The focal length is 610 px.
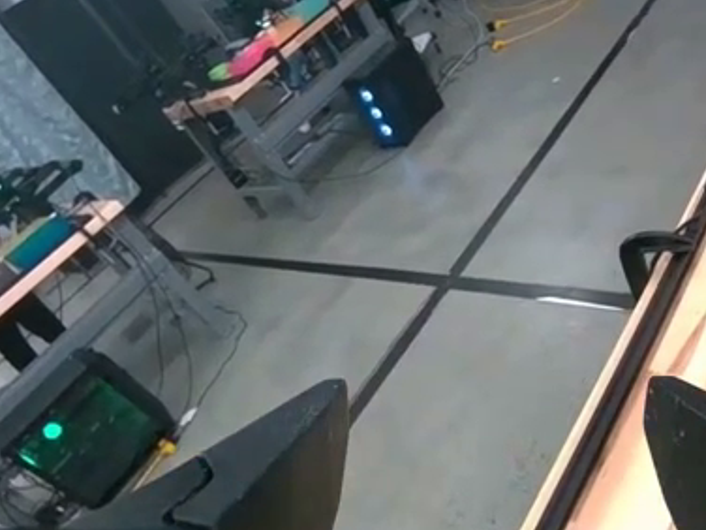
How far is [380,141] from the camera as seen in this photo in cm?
407.2

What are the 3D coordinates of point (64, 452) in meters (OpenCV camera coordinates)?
(-1.144, 0.757, 2.607)

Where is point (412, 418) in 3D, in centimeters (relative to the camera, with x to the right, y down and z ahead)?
(21.0, 53.4, 209.2)

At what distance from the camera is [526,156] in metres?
3.024

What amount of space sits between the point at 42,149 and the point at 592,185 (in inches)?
167.50

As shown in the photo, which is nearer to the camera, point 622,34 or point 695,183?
point 695,183

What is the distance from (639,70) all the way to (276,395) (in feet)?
8.049

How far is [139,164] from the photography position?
552.8 cm

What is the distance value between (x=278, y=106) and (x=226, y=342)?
145.4cm

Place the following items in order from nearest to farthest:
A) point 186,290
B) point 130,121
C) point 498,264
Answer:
1. point 498,264
2. point 186,290
3. point 130,121

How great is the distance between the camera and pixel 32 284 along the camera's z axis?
2.593 meters

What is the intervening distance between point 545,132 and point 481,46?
177.8cm

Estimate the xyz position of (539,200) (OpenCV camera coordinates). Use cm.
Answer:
(84.4, -29.4, 266.8)

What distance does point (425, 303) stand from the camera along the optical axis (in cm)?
254.9

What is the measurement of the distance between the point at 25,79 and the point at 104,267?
2534 millimetres

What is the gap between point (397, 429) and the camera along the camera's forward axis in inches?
82.49

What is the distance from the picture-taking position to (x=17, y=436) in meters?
2.513

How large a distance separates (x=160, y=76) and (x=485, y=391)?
2.730m

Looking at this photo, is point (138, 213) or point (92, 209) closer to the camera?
point (92, 209)

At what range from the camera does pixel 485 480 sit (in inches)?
68.00

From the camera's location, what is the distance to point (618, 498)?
0.570 meters

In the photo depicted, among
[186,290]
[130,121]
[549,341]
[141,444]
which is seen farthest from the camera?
[130,121]

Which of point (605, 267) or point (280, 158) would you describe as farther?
point (280, 158)
